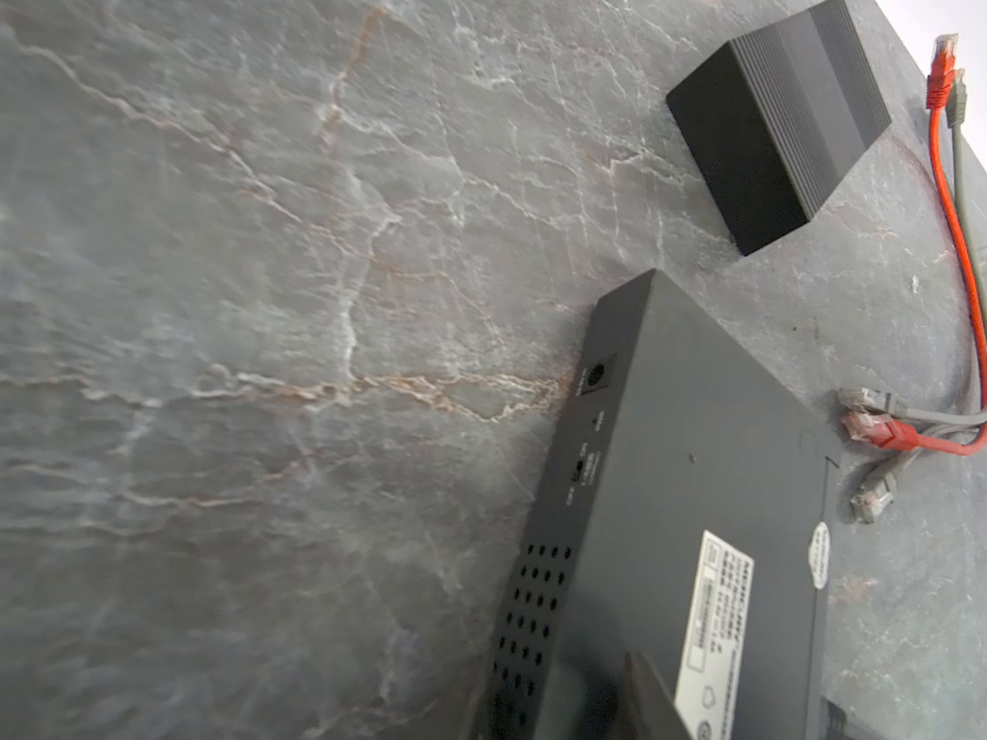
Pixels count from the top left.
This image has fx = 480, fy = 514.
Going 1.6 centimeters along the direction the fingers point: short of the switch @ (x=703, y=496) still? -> yep
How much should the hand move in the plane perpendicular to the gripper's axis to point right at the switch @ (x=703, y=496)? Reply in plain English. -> Move 4.0 centimeters right and 1.8 centimeters up.
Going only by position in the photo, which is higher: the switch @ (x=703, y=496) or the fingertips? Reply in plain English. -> In the photo, the switch @ (x=703, y=496) appears higher than the fingertips.
